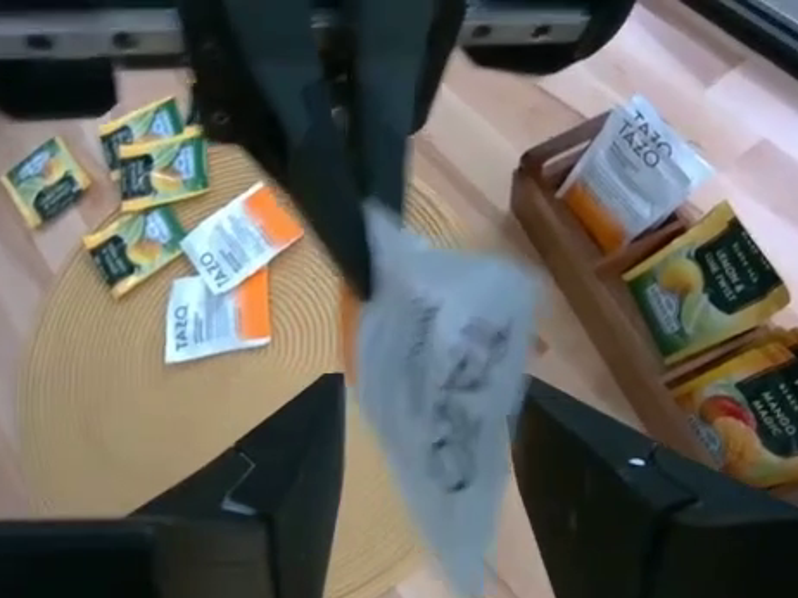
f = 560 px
(1) Would tapping the loose sachets near column 163, row 225 from the right move it closer to the middle of the image? Format: JSON
Solution: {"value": "no"}
(2) Which border of the frame, right or left, lies nearest the loose sachets near column 163, row 225? Format: JSON
Solution: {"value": "left"}
